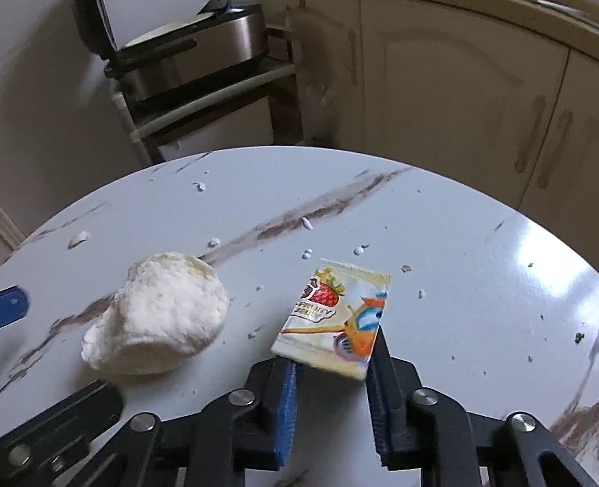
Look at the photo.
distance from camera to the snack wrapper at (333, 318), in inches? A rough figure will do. Close to 4 inches.
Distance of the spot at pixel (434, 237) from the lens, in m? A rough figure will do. 0.16 metres, roughly.
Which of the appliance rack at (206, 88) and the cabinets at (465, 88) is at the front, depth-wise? Should be the cabinets.
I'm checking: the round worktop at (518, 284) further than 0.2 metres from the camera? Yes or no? no
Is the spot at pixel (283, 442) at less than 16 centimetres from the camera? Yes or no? yes
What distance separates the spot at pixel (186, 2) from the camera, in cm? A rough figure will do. I'd say 74 centimetres.
